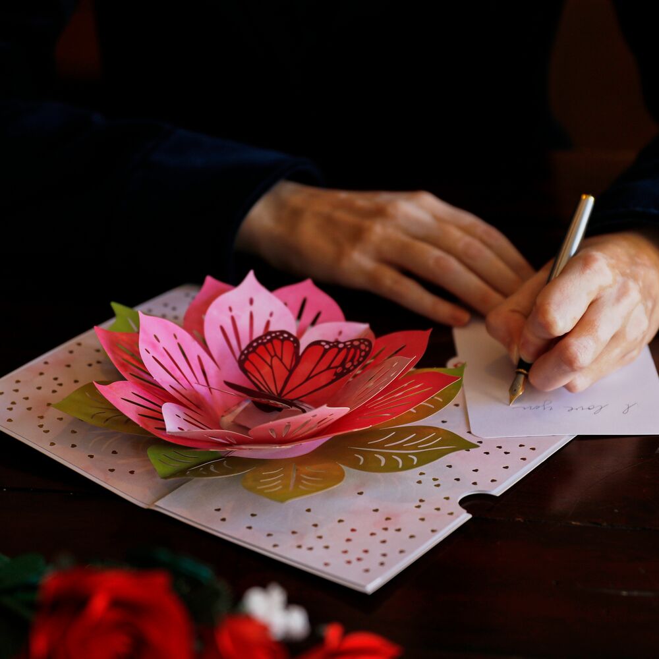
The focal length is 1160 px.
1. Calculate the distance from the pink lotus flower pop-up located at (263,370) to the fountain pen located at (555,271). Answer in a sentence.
distance from the pink lotus flower pop-up located at (263,370) to the fountain pen located at (555,271) is roughly 19.1 centimetres
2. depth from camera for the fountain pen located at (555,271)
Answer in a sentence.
Looking through the camera, the fountain pen located at (555,271) is about 65.8 centimetres away.
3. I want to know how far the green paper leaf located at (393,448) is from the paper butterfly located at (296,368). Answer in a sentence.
The distance from the green paper leaf located at (393,448) to the paper butterfly located at (296,368) is 6.1 centimetres.
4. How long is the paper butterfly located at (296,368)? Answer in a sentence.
The object referred to as the paper butterfly located at (296,368) is roughly 7.1 centimetres long.
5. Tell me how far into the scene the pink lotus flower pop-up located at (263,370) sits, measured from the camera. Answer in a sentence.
The distance between the lens and the pink lotus flower pop-up located at (263,370) is 56.9 centimetres.
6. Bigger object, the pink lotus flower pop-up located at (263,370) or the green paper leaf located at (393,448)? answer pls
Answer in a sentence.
By real-world size, the winner out of the pink lotus flower pop-up located at (263,370) and the green paper leaf located at (393,448) is the pink lotus flower pop-up.
